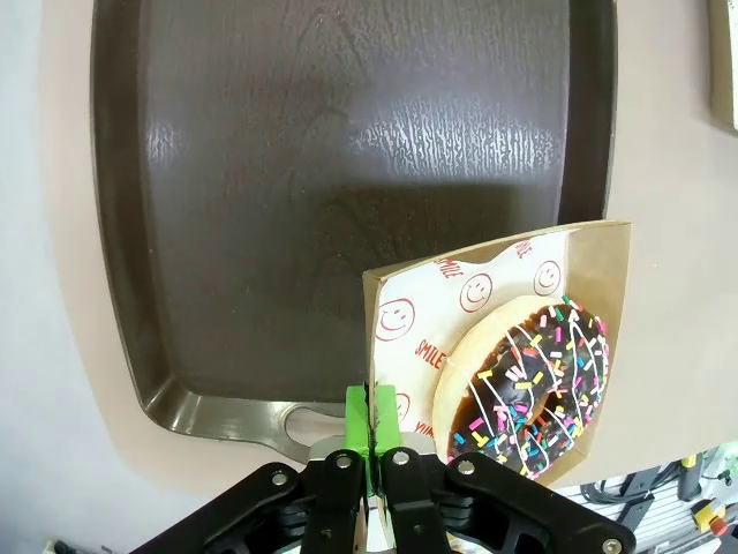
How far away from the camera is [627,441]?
31.4 centimetres

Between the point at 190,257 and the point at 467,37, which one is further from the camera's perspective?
the point at 190,257

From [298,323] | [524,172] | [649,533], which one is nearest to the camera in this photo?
[524,172]

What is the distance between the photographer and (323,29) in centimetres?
19.1

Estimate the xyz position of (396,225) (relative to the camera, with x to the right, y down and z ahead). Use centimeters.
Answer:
(1.6, -3.2, 23.2)

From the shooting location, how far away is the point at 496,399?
0.501 ft

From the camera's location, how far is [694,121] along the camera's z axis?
210 millimetres

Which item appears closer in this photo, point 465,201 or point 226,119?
point 226,119

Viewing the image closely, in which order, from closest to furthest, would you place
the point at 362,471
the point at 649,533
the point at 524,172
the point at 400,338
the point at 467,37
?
the point at 362,471 → the point at 400,338 → the point at 467,37 → the point at 524,172 → the point at 649,533

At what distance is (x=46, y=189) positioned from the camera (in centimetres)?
21.6

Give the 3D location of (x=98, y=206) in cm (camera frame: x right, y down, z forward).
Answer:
(-15.1, -4.3, 19.7)

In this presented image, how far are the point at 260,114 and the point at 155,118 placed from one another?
63 millimetres

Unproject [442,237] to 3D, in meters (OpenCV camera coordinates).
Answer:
(0.042, -0.026, 0.236)

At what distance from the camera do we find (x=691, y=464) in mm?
515

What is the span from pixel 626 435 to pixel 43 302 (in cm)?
49.9

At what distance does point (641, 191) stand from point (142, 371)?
0.35 metres

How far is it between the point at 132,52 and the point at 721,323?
483mm

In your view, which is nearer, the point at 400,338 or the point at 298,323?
the point at 400,338

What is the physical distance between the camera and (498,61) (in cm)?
19.9

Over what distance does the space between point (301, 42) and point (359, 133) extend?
6.0 centimetres

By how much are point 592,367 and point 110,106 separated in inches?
11.03

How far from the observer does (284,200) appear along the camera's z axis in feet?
0.74

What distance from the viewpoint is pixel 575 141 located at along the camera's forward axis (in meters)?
0.21
